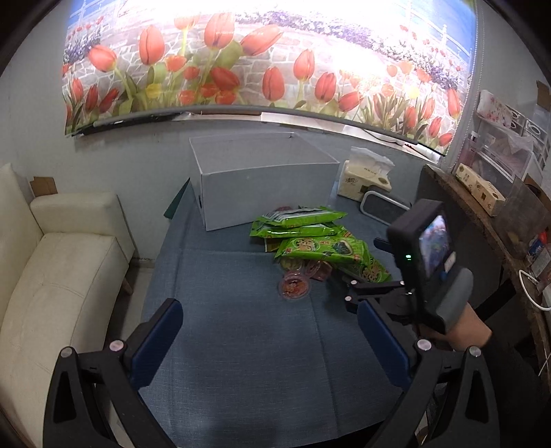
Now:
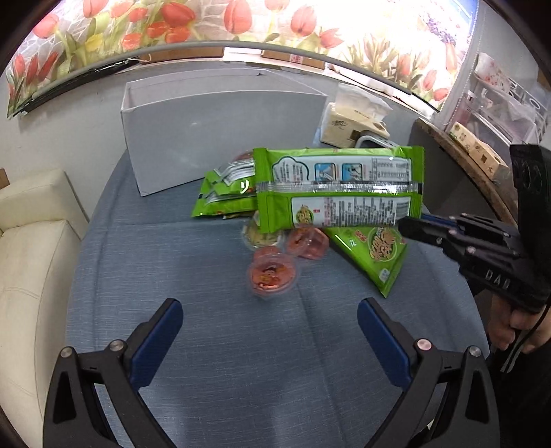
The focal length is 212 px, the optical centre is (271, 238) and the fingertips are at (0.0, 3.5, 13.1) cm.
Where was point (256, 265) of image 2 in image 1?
[285, 279]
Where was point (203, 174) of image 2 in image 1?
[250, 220]
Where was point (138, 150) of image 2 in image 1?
[210, 200]
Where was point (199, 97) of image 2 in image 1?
[255, 168]
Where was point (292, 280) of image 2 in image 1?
[306, 291]
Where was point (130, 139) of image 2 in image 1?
[205, 193]
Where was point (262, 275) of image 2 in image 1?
[288, 286]
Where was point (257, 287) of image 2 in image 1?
[284, 294]
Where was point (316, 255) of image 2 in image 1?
[323, 278]
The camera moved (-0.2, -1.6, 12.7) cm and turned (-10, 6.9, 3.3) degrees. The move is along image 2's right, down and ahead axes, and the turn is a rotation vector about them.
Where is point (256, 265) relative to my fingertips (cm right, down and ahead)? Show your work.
Match in image 1: (285, 279)
Lens distortion: too large to triangulate
Depth ≈ 17.4 cm
Right of the camera = (x - centre x) · depth / focal length = (256 - 271) · 17.4 / 212 = -1.2 cm
Down from the camera = (y - centre y) · depth / focal length = (265 - 238) · 17.4 / 212 = 2.2 cm
From the fingertips = (right, down, depth) - fingertips = (-1.2, 2.2, 17.4) - (0.0, 3.5, 13.1) = (-1.2, -1.3, 4.3) cm
Between the fingers? no
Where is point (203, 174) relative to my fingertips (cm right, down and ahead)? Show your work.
Match in image 1: (250, 220)
Lens distortion: too large to triangulate
Depth ≈ 26.8 cm
Right of the camera ≈ -9.3 cm
Down from the camera ≈ -8.6 cm
From the fingertips = (right, down, depth) - fingertips = (-9.3, -8.6, 26.8) - (0.0, 3.5, 13.1) = (-9.3, -12.1, 13.7) cm
Between the fingers? no
